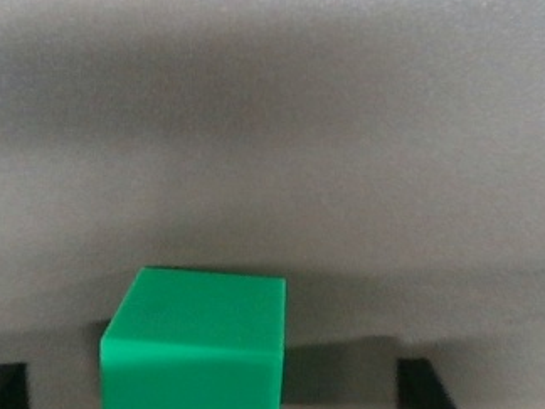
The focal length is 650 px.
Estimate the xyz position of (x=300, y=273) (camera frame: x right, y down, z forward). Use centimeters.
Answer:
(0.6, 1.6, 15.6)

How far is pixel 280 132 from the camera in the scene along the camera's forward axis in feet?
0.475

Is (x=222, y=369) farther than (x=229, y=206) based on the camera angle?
No

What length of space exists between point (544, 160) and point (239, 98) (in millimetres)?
69

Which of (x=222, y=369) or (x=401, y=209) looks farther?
(x=401, y=209)

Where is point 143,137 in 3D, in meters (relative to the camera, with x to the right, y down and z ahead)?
(-0.029, -0.015, 0.146)

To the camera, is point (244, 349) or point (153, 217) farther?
point (153, 217)

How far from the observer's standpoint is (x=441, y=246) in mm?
152

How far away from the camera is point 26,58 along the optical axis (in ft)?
0.461

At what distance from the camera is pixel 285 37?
0.453ft

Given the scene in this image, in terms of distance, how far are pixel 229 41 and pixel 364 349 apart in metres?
0.080

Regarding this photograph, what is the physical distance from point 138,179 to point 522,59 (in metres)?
0.089

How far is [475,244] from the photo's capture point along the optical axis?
5.99 inches

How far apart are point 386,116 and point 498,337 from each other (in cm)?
6.1

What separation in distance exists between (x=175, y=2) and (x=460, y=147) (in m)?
0.070

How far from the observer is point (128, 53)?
14.0cm

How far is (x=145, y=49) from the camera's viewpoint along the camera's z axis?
0.458 feet

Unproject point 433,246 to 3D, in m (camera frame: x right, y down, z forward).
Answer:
(0.037, 0.009, 0.153)

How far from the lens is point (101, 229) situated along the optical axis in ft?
0.503

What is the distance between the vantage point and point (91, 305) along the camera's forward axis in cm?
16.0
